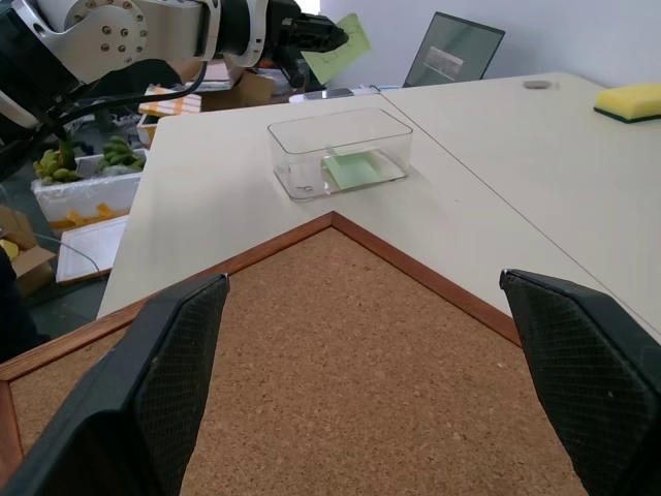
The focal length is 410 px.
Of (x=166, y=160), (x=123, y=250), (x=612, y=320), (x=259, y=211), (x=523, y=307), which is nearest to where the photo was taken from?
(x=612, y=320)

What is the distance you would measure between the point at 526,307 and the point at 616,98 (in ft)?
2.248

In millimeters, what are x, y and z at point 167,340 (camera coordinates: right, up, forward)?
(-26, -15, 67)

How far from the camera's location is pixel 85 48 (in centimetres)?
27.2

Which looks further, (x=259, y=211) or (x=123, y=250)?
(x=259, y=211)

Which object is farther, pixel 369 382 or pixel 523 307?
pixel 369 382

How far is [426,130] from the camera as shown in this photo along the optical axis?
0.583 metres

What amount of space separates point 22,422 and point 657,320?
0.415 metres

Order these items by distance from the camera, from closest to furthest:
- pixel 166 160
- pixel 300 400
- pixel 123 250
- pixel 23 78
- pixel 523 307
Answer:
pixel 523 307, pixel 300 400, pixel 23 78, pixel 123 250, pixel 166 160

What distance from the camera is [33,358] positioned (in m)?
0.259

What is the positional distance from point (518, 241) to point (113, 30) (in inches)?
14.17

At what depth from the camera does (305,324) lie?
0.911 ft

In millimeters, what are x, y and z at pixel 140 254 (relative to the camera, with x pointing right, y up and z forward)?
(-165, -6, 363)

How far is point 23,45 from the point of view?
26.2 cm

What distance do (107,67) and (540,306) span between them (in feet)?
1.052

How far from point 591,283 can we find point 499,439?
0.176m

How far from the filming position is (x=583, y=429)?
71mm

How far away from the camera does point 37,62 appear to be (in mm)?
268

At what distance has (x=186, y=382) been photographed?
0.074 meters

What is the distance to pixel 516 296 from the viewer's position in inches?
3.82

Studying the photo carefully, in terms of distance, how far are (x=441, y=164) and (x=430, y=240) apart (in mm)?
169

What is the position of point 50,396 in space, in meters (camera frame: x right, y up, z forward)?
(-0.163, -0.088, 0.239)

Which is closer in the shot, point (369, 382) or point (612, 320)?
point (612, 320)
